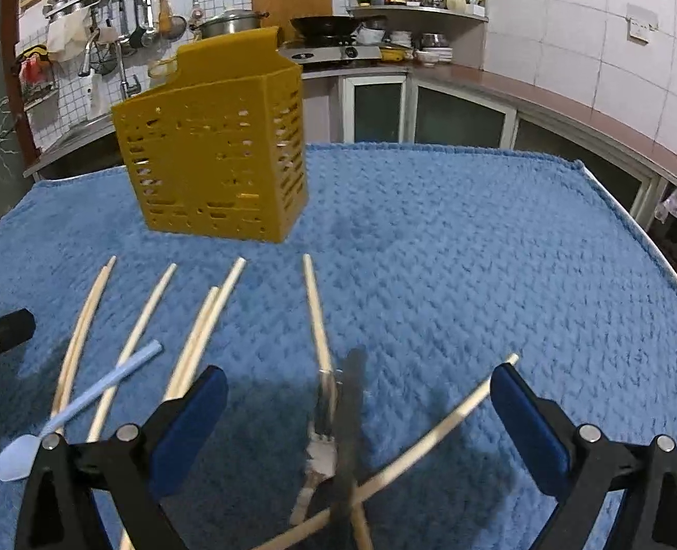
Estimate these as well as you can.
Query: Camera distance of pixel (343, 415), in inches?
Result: around 5.3 inches
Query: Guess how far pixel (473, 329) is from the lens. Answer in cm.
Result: around 18.3 centimeters
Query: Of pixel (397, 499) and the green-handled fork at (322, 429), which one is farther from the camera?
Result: the green-handled fork at (322, 429)
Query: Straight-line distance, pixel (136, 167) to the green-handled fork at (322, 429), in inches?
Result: around 9.9 inches
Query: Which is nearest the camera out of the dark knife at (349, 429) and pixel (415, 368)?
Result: the dark knife at (349, 429)
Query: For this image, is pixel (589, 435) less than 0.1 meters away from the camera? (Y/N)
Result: Y
